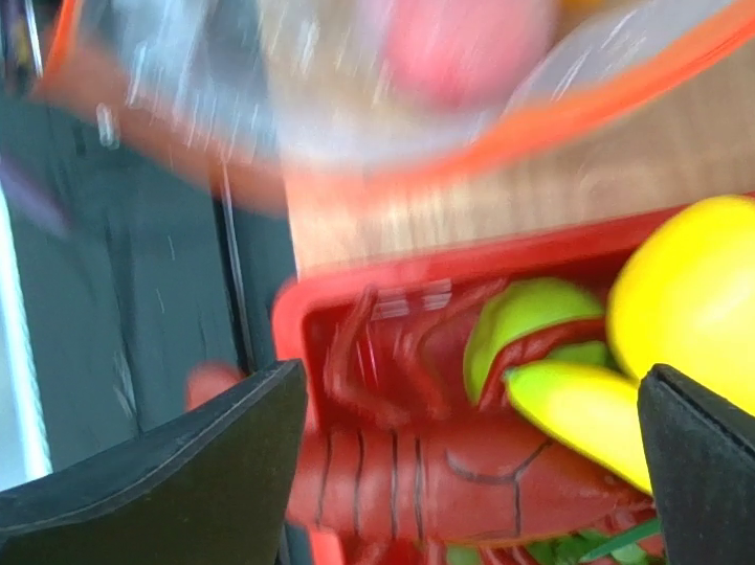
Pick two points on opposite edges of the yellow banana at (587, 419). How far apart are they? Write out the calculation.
True size ≈ 3.1 cm
Endpoints: (571, 447), (616, 372)
Size in the image = √((616 - 571)² + (447 - 372)²) = 87 px
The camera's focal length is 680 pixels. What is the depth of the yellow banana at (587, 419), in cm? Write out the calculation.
Distance from the camera = focal length × true size / size in the image = 680 × 3.1 / 87 = 24.2 cm
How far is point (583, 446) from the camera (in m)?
0.238
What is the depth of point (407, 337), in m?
0.262
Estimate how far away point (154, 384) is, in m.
0.364
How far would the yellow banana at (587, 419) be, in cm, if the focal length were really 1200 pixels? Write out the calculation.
Distance from the camera = focal length × true size / size in the image = 1200 × 3.1 / 87 = 42.8 cm
